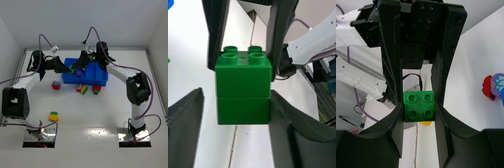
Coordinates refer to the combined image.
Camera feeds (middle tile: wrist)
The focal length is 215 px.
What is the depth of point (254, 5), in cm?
86.0
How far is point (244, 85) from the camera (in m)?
0.124
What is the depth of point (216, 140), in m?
0.472
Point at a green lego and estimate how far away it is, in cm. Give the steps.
Position in the image: (243, 80)
Edge pixels: (243, 55), (243, 124)
Size in pixels = 124 − 55 = 69 px
True size ≈ 4.3 cm
Distance = focal length × true size ÷ size in pixels = 215 × 4.3 ÷ 69 = 13.4 cm
